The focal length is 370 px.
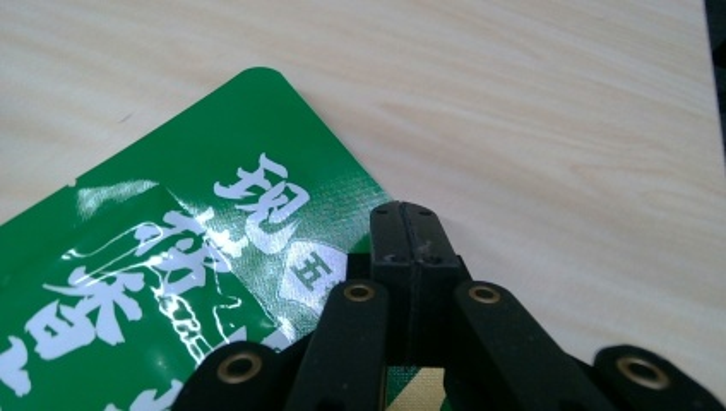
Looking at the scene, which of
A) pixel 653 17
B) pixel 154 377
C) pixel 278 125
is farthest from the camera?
pixel 653 17

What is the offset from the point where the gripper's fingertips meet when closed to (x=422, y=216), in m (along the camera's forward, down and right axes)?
(-0.020, -0.004, 0.006)

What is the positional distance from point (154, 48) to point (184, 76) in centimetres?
1.9

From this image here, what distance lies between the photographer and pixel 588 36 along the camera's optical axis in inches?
6.81

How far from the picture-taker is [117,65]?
0.451 feet

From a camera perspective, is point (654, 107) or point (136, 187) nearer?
point (136, 187)

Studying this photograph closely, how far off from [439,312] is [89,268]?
7.8 cm

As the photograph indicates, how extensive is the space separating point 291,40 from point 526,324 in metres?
0.14

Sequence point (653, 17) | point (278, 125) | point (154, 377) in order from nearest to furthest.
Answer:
1. point (154, 377)
2. point (278, 125)
3. point (653, 17)

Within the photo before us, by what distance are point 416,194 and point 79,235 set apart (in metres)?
0.09

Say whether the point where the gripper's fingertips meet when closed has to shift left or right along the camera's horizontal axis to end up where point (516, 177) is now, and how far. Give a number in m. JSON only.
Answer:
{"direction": "right", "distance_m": 0.046}

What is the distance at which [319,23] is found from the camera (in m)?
0.16

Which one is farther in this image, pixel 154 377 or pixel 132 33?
pixel 132 33

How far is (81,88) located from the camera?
132 mm

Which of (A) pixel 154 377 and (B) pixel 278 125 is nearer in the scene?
(A) pixel 154 377

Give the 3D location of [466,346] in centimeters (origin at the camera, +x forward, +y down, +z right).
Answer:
(6.4, 2.4, 1.8)

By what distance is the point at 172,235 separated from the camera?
0.291 feet

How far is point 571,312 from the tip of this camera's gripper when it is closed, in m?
0.06

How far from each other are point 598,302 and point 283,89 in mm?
119

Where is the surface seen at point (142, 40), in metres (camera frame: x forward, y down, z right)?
(0.144, -0.064, -0.086)

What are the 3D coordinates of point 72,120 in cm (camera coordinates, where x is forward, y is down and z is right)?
(12.6, -2.9, -9.9)

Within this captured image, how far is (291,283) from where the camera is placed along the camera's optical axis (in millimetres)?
89

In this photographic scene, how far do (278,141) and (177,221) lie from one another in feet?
0.11

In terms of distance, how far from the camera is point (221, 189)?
3.72 inches

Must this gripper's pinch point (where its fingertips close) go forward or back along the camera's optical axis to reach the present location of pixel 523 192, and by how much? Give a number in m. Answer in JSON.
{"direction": "forward", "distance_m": 0.018}

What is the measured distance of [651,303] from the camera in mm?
118

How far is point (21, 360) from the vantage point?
0.08 m
